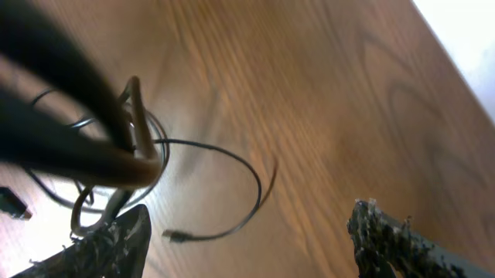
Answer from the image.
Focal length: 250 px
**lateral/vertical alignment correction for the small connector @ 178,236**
3.8 inches left and 7.9 inches down

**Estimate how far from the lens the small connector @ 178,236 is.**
around 13.8 inches

